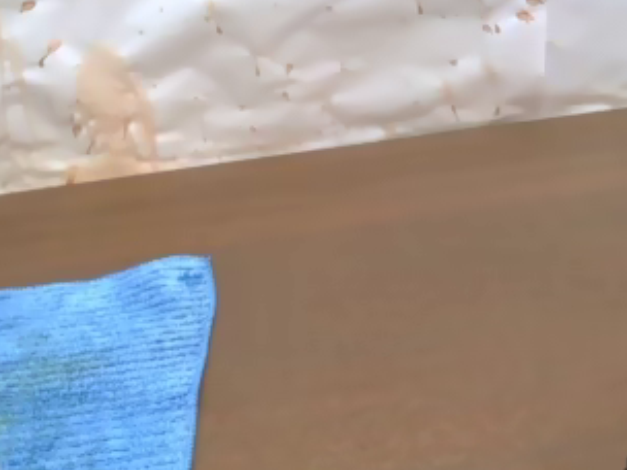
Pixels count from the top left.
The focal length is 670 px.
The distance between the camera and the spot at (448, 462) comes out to thirty centimetres.
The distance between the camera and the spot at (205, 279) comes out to forty-five centimetres.
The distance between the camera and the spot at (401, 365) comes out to thirty-six centimetres.
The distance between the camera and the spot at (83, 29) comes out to fifty-five centimetres.
